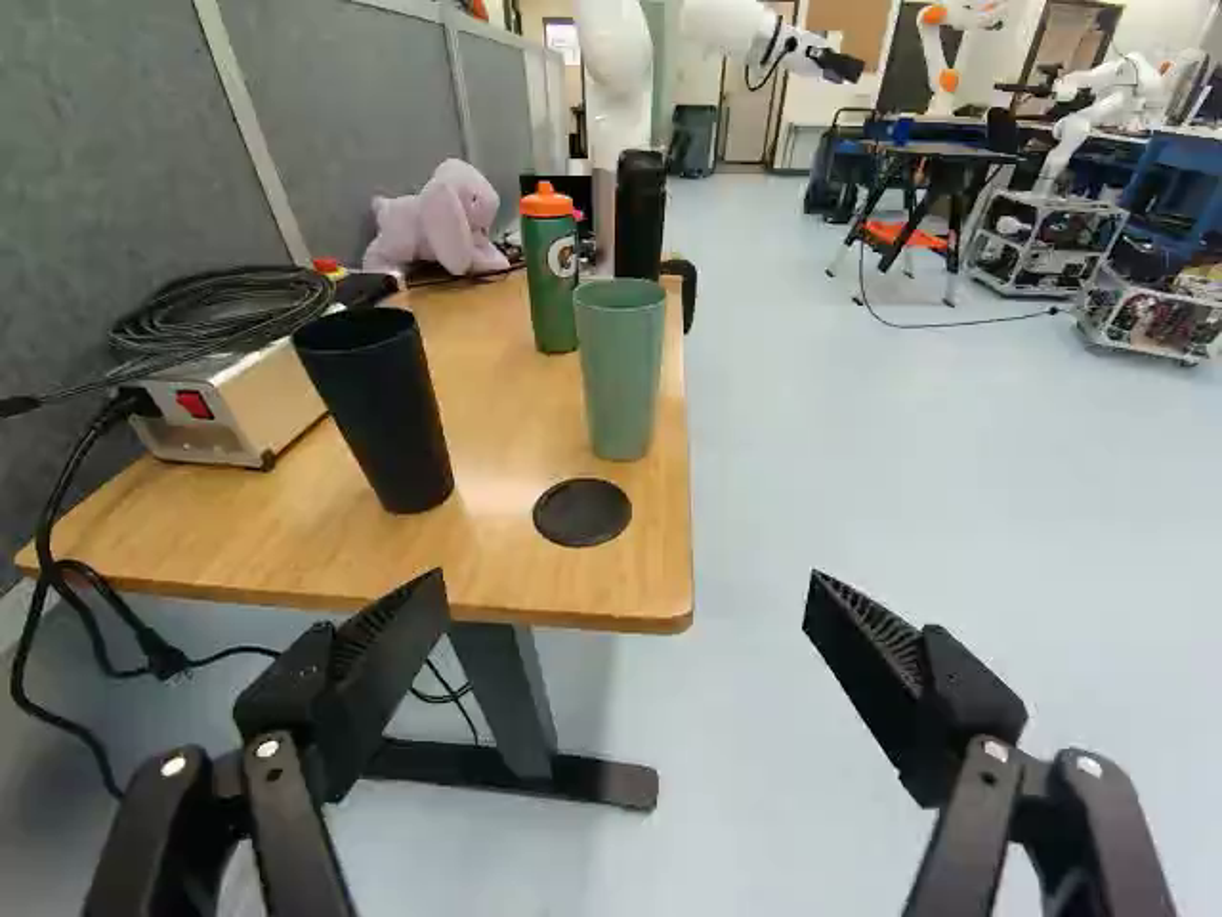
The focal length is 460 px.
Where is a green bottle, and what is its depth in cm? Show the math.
Position in the image: (548, 228)
Edge pixels: (527, 268), (575, 266)
Size in the image = √((575 - 527)² + (268 - 266)²) = 48 px
Real size ≈ 6.6 cm
Distance = focal length · real size / size in the image = 460 · 6.6 / 48 = 63.2 cm
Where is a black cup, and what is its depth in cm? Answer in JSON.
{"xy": [363, 358], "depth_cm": 32.3}
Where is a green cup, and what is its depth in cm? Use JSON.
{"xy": [621, 314], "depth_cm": 38.2}
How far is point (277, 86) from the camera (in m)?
0.675
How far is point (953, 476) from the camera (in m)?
1.555
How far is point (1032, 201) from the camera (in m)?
2.793
